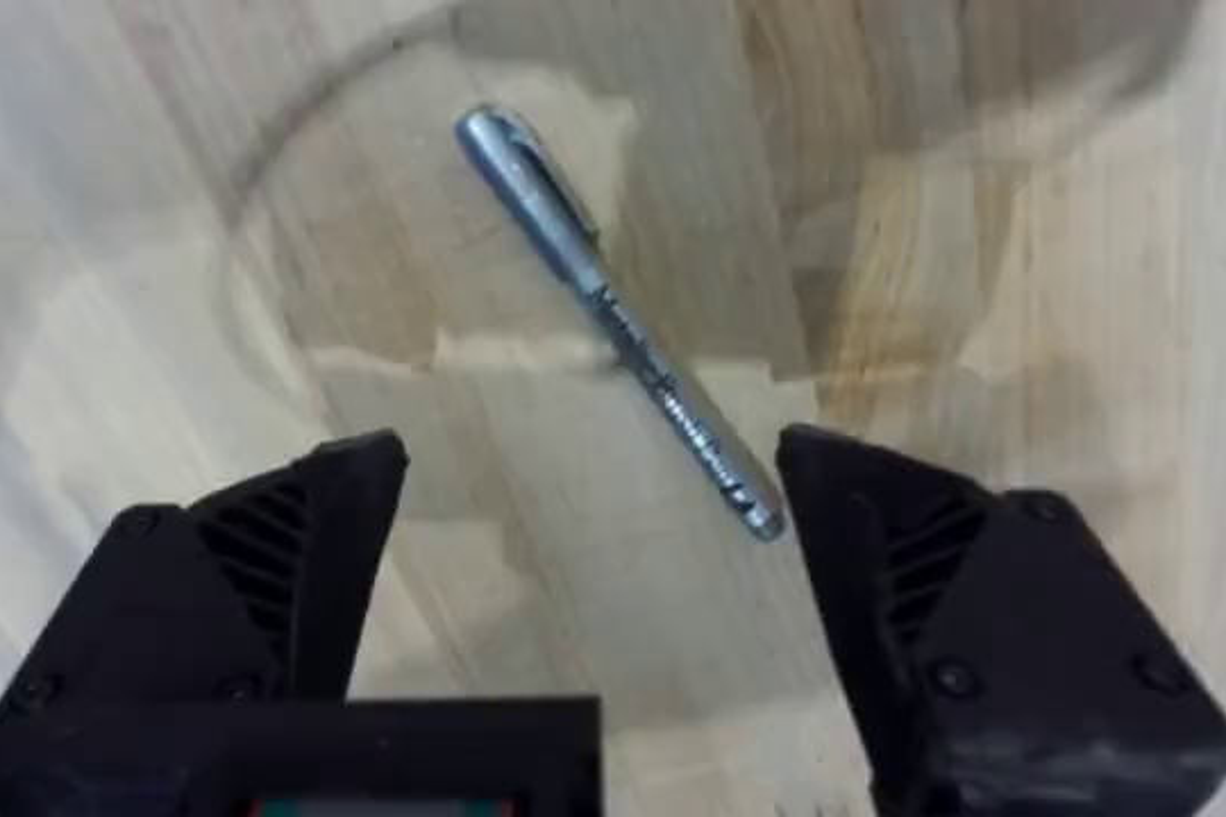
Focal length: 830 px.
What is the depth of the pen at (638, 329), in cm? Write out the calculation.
Actual size ≈ 14.0 cm
Opposite edges: (473, 109), (785, 525)
Size in the image = √((785 - 473)² + (525 - 109)²) = 520 px
Distance from the camera = focal length · actual size / size in the image = 830 · 14.0 / 520 = 22.3 cm
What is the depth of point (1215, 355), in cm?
21.3
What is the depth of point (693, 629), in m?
0.266
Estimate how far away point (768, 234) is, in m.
0.206
